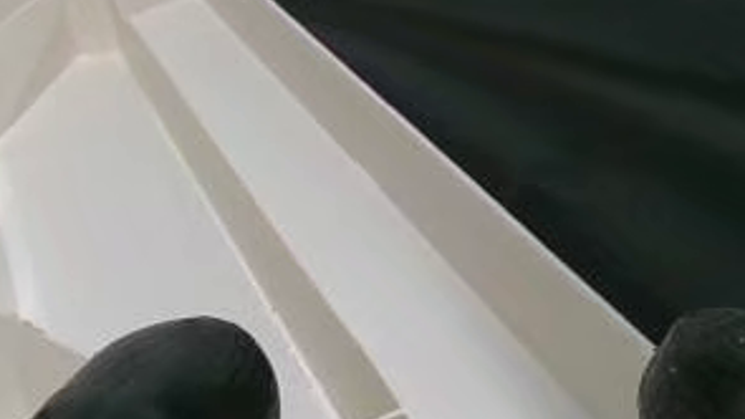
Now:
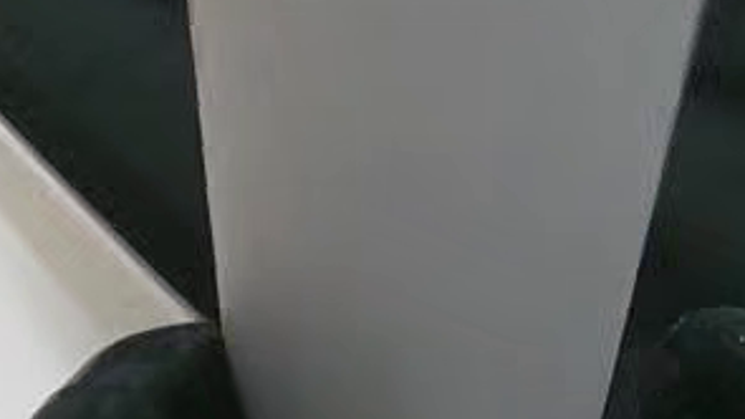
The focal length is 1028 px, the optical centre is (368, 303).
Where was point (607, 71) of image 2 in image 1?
out of view
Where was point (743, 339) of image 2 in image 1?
on the gripper
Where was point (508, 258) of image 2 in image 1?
out of view
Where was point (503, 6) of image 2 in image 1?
out of view
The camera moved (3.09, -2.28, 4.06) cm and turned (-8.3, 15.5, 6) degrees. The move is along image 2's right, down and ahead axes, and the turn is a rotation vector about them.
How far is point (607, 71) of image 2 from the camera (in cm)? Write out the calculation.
Same point in image 1: out of view, so can't triangulate
Estimated depth ≈ 7.2 cm
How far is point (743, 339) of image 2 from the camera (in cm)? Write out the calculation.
Same point in image 1: it moves with the camera, so can't triangulate
Estimated depth ≈ 8.0 cm
